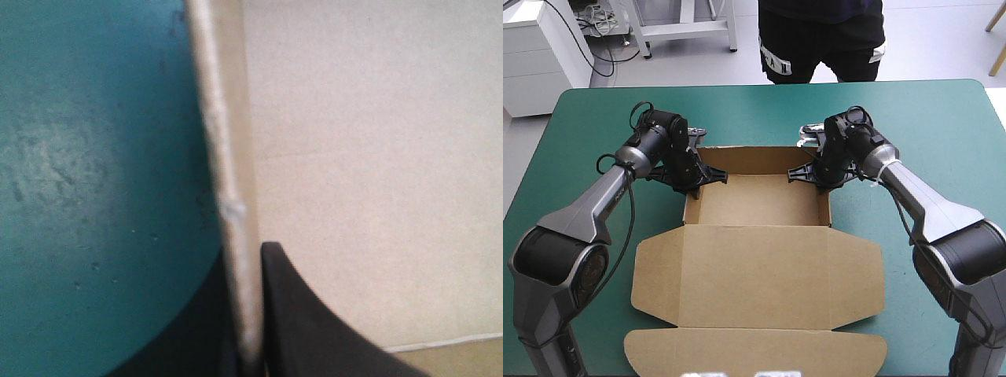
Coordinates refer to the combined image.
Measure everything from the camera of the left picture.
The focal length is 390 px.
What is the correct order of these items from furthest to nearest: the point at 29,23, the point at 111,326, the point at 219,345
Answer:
1. the point at 111,326
2. the point at 29,23
3. the point at 219,345

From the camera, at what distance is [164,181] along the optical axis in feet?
0.54

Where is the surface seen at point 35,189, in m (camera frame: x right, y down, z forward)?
(-0.088, 0.008, 0.162)

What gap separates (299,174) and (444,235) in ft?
0.23

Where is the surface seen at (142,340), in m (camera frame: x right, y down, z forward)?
(-0.050, 0.082, 0.187)

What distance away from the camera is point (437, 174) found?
16.5cm

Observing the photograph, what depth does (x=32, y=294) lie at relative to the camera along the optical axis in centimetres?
17.7

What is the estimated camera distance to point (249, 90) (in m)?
0.15

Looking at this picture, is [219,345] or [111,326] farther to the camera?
[111,326]

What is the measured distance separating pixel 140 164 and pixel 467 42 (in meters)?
0.14

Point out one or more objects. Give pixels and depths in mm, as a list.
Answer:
- teal-green cover (95,156): 159 mm

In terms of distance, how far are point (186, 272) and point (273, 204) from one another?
5.3 cm

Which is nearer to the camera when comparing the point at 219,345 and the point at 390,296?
the point at 219,345

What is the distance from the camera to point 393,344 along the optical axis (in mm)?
178

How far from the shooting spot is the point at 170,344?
0.07m

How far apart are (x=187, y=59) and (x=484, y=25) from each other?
0.12 meters

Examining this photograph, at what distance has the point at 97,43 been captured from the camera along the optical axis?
0.482 ft

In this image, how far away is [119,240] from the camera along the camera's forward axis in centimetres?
17.1
